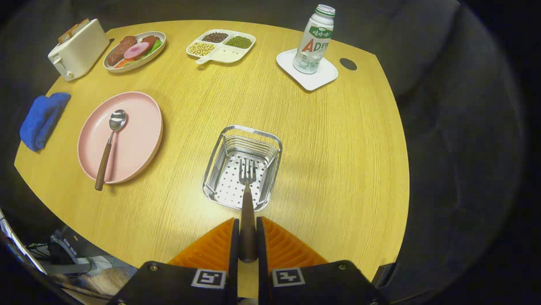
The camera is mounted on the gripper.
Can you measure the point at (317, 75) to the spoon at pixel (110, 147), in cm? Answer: 49.6
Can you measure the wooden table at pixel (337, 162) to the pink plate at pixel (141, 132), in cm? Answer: 38.4
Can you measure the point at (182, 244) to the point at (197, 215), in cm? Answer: 6.4
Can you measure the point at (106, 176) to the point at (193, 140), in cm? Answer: 19.8
